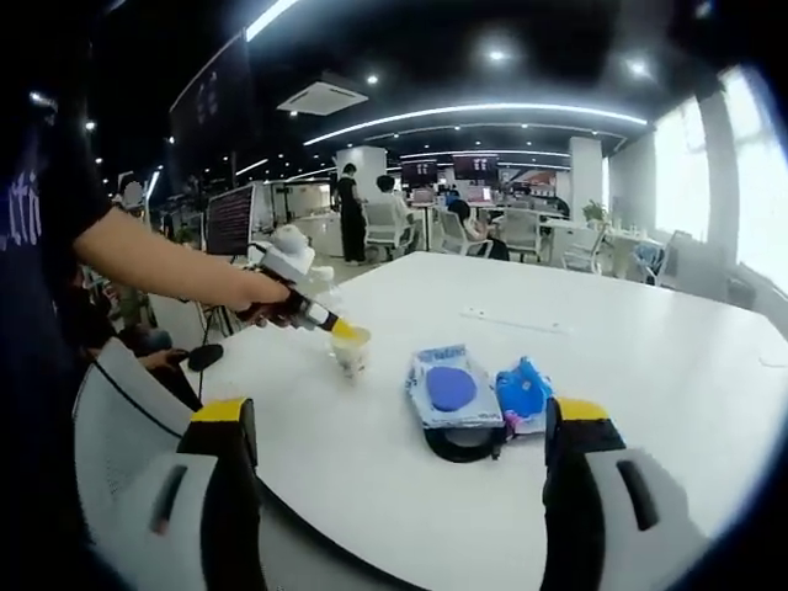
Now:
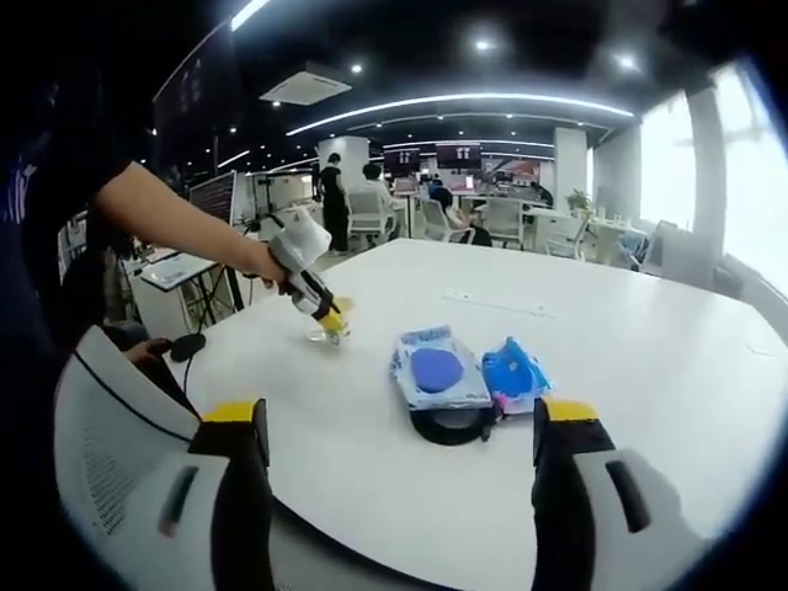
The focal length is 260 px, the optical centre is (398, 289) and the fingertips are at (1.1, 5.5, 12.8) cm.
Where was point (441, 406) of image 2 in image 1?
[454, 425]
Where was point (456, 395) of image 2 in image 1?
[469, 415]
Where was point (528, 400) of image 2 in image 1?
[539, 420]
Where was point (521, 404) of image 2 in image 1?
[532, 424]
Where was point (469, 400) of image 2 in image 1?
[481, 419]
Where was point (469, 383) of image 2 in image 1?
[482, 402]
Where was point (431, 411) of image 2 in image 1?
[444, 430]
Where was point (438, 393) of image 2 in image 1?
[452, 412]
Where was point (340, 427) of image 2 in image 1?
[354, 443]
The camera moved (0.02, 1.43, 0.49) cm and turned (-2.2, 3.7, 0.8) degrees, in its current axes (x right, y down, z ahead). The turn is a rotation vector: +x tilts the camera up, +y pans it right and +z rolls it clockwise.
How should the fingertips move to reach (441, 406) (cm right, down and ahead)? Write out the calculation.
Same point in image 1: (454, 425)
Lens distortion: too large to triangulate
Estimated depth ≈ 28.5 cm
Right of the camera ≈ 5.1 cm
Down from the camera ≈ 14.0 cm
Offset = (right, down, depth) - fingertips = (5.1, 14.0, 28.5) - (1.1, 5.5, 12.8) = (4.0, 8.5, 15.7) cm
Would the fingertips close on that exact spot? no
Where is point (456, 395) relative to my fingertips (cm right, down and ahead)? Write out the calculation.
Same point in image 1: (469, 415)
Lens distortion: too large to triangulate
Estimated depth ≈ 31.2 cm
Right of the camera ≈ 7.4 cm
Down from the camera ≈ 13.8 cm
Offset = (right, down, depth) - fingertips = (7.4, 13.8, 31.2) - (1.1, 5.5, 12.8) = (6.3, 8.3, 18.4) cm
Would the fingertips close on that exact spot? no
